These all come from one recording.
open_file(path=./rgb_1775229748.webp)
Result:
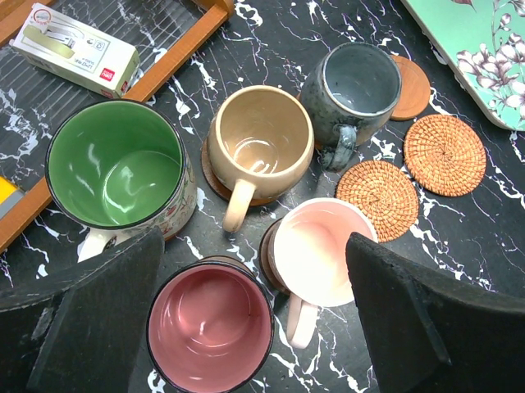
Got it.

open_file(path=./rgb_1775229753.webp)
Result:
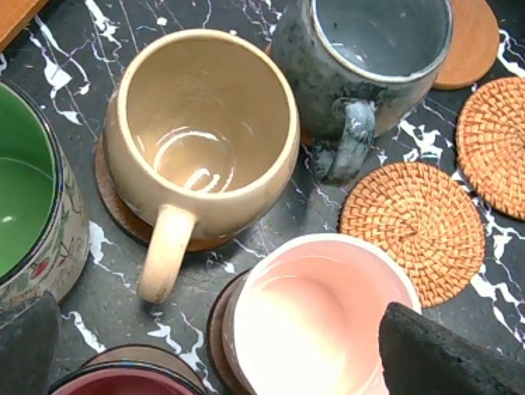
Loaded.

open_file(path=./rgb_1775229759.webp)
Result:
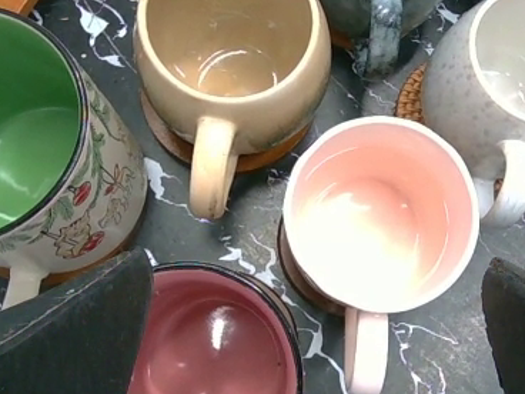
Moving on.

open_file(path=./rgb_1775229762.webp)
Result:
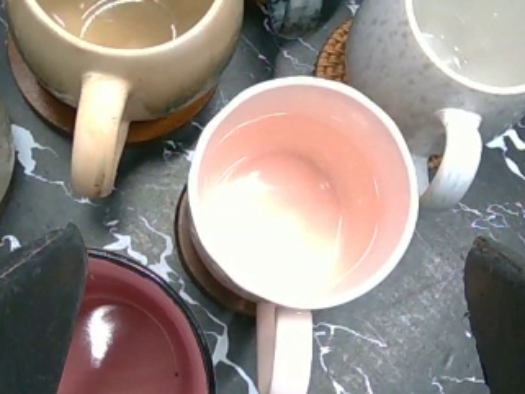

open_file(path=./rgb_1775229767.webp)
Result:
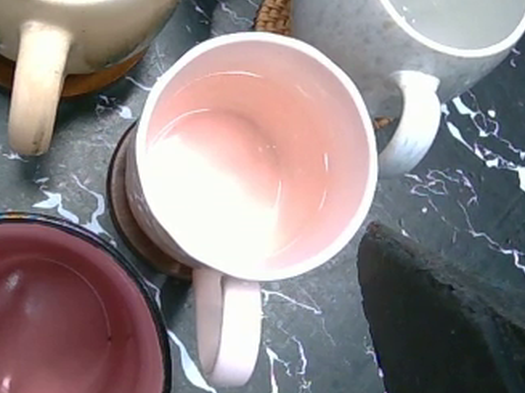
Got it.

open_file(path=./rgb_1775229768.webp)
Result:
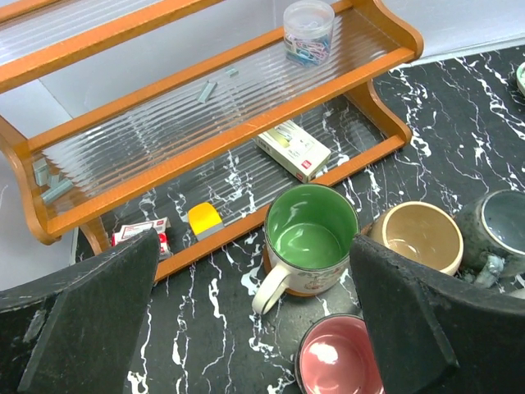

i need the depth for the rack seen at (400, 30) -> ~401 millimeters
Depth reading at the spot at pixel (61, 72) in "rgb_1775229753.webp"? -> ~354 millimeters
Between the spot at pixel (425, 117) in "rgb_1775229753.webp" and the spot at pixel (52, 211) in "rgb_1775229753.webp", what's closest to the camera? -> The spot at pixel (52, 211) in "rgb_1775229753.webp"
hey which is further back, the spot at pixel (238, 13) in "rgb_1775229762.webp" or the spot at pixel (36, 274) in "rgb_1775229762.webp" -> The spot at pixel (238, 13) in "rgb_1775229762.webp"
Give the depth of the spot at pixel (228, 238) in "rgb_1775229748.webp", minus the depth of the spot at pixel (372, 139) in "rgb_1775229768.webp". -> -180 millimeters
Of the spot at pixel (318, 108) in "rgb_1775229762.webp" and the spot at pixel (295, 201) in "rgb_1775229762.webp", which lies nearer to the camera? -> The spot at pixel (318, 108) in "rgb_1775229762.webp"
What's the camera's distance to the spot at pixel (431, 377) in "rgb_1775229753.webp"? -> ~110 millimeters
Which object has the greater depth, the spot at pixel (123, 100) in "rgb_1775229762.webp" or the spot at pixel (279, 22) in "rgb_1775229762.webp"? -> The spot at pixel (279, 22) in "rgb_1775229762.webp"
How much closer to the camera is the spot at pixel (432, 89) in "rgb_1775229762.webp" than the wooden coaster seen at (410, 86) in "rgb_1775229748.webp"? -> 139 millimeters
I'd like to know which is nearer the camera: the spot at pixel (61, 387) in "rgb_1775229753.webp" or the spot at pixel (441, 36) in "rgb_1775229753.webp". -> The spot at pixel (61, 387) in "rgb_1775229753.webp"
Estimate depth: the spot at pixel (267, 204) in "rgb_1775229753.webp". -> ~273 millimeters
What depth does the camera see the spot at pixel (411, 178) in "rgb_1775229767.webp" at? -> ~350 millimeters
